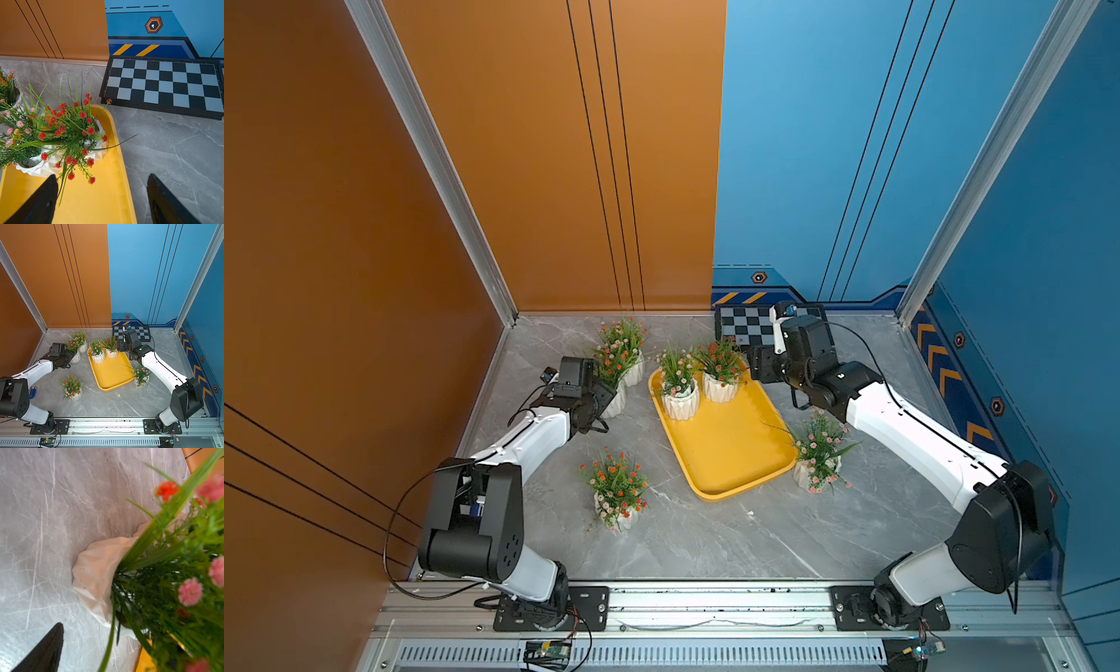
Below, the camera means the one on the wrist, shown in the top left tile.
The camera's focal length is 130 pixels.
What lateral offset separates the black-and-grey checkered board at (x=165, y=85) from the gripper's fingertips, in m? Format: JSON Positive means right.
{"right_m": 0.170}
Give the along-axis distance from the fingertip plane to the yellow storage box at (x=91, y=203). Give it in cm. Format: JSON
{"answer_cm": 9.6}
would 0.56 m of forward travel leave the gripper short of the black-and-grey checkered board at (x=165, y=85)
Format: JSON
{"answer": false}
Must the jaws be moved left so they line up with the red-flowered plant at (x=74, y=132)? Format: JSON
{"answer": true}
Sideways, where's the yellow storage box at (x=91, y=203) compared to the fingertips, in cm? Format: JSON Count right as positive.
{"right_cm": -2.5}
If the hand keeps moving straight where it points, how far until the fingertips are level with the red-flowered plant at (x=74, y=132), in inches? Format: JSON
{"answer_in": 4.0}
